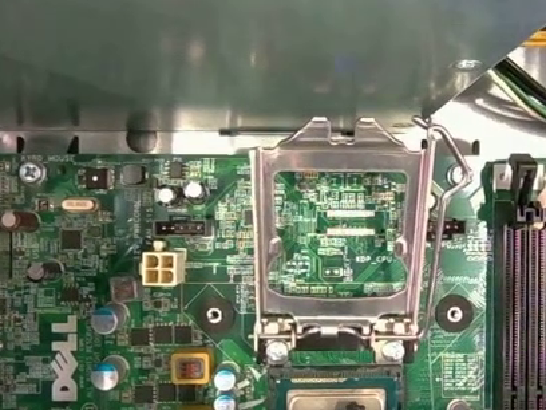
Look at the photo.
distance camera the spot at (375, 156)
13.9 centimetres.
which is deeper the spot at (75, 307) or the spot at (126, 16)
The spot at (75, 307).
Between the spot at (126, 16) and the spot at (238, 63), what's the distance?
2.7 centimetres.
Quick one: the spot at (404, 328) nearer the lens than the spot at (238, 63)? Reply YES or NO.
NO.
At what distance from the camera does the spot at (277, 123) appear?
16.2 centimetres.
please estimate depth for the spot at (204, 137)
17.5 centimetres.
